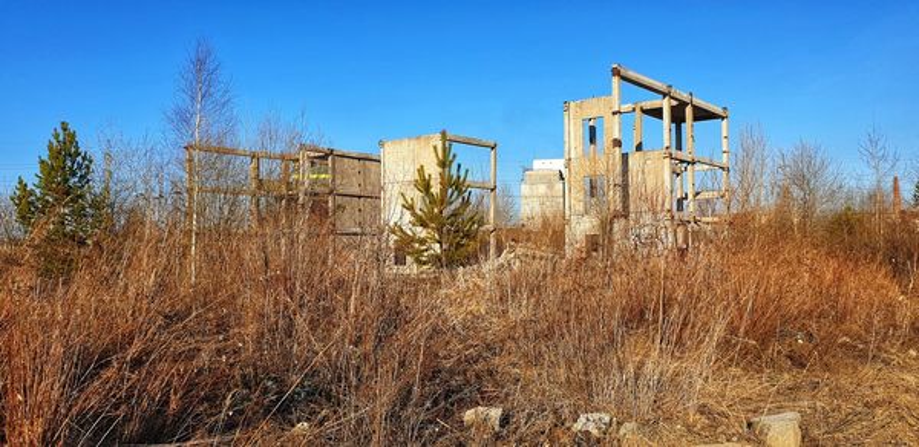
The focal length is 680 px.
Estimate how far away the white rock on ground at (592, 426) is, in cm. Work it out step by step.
Edges: (576, 418), (611, 426)
Actual size ≈ 19.9 cm
Apparent size = √((611 − 576)² + (426 − 418)²) = 36 px
Distance from the camera = focal length × actual size ÷ apparent size = 680 × 19.9 ÷ 36 = 375.9 cm
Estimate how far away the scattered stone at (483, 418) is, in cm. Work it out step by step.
Edges: (463, 413), (502, 420)
Actual size ≈ 22.2 cm
Apparent size = √((502 − 463)² + (420 − 413)²) = 40 px
Distance from the camera = focal length × actual size ÷ apparent size = 680 × 22.2 ÷ 40 = 377.4 cm
